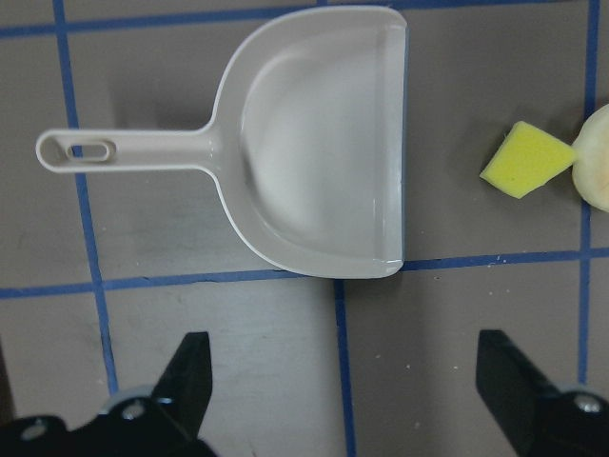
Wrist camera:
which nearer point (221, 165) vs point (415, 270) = point (221, 165)
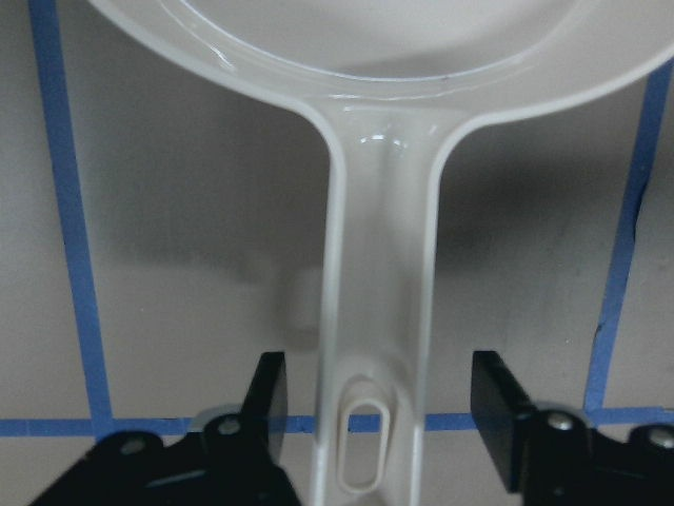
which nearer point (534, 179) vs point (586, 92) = point (586, 92)
